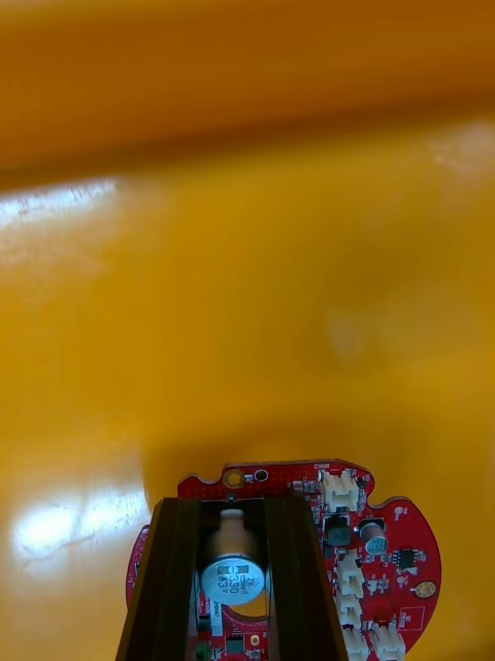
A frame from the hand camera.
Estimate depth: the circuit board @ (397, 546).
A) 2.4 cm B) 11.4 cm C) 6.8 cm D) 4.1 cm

B) 11.4 cm

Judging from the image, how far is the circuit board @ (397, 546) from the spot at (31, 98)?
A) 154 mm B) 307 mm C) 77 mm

A) 154 mm

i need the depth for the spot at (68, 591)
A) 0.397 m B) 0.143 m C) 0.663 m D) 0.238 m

B) 0.143 m

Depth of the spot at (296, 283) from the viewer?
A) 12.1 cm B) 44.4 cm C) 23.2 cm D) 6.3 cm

A) 12.1 cm

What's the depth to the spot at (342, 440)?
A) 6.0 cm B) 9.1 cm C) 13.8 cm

C) 13.8 cm

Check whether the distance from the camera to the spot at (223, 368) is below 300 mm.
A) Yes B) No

A) Yes

